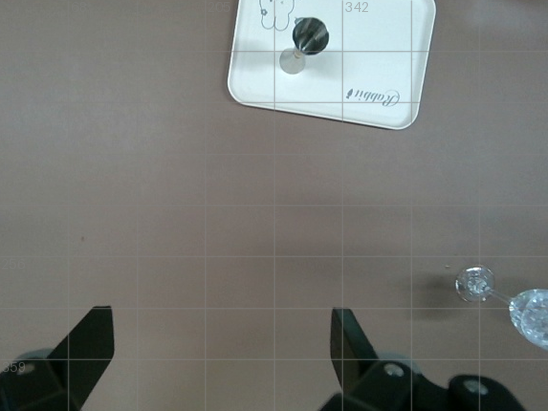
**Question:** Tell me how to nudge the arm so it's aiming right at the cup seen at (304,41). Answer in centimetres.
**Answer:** 8.4 to the right and 22.2 up

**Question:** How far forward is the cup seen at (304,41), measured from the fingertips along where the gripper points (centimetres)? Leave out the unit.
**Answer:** 31.9

